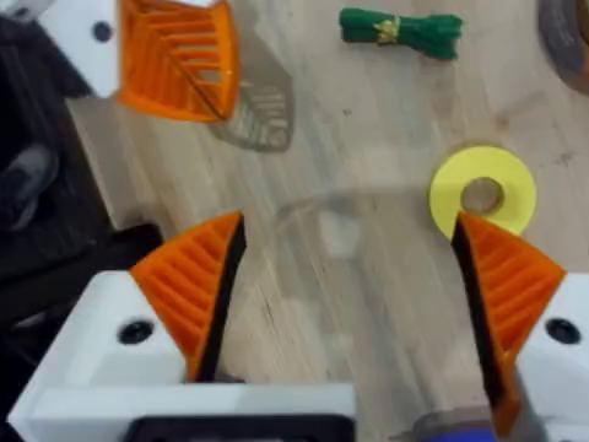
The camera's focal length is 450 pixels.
Does the spot at (106, 145) lie beyond 0.26 metres of the camera? (Y/N) Y
The white holder at pixel (85, 28) is how far from the camera? (Unit: meters) 0.235
the vegetable at pixel (403, 30) further from lens than the spot at (97, 305)
(Y/N) Y
I need to know if the spot at (325, 128) is closer than 0.23 metres to the camera. (Y/N) N
Estimate the distance between the camera and the spot at (572, 60). (Unit: meters) 0.327
